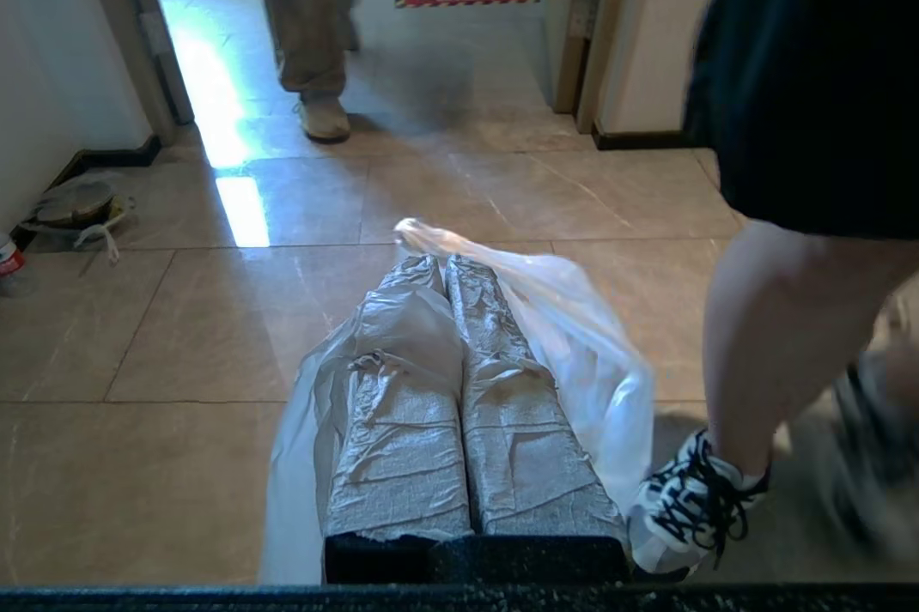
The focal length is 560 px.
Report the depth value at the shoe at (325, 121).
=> Maybe 151.9cm.
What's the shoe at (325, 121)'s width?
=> Around 12.5cm across.
